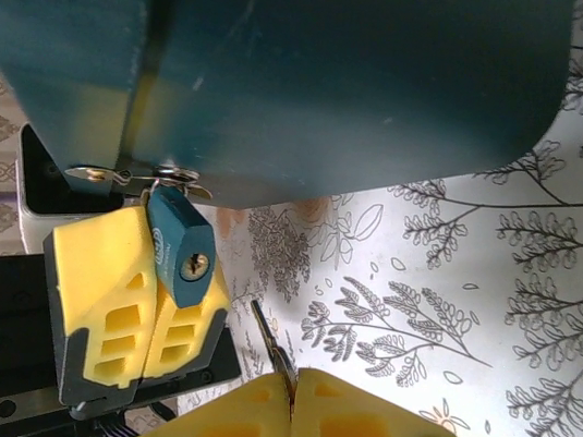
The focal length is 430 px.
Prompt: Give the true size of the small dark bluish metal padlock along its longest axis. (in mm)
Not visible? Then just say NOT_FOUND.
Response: Probably 32 mm.

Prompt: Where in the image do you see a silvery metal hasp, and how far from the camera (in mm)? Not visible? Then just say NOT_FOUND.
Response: (138, 175), 113 mm

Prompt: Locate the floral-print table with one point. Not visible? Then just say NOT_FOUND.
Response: (478, 296)

